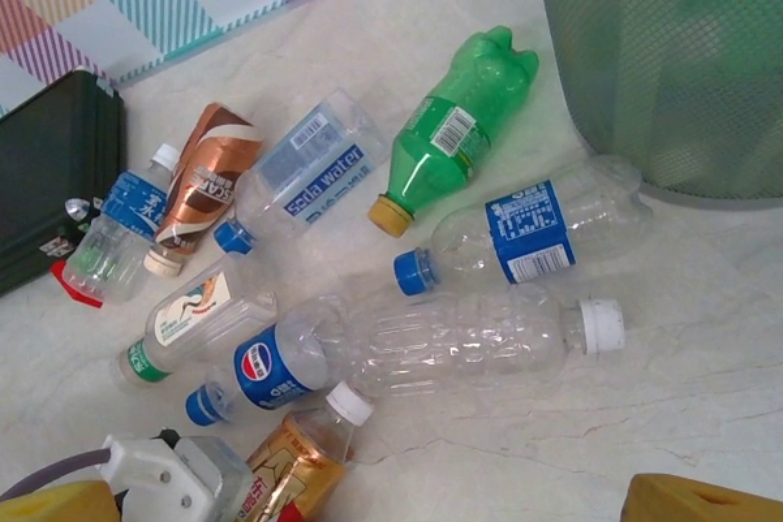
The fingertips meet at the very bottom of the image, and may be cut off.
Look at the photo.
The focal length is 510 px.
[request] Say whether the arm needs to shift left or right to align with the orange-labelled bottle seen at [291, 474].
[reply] left
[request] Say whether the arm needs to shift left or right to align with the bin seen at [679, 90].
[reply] right
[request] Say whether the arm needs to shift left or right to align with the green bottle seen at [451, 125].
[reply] right
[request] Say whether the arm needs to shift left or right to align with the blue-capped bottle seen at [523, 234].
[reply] right
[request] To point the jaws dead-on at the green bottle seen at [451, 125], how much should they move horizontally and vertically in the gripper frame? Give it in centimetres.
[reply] 5.9 right; 3.5 up
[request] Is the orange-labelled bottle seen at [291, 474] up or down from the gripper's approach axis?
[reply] down
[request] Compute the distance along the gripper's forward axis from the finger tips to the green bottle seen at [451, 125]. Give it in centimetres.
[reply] 29.8
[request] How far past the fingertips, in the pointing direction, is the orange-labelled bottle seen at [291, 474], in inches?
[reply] 7.0
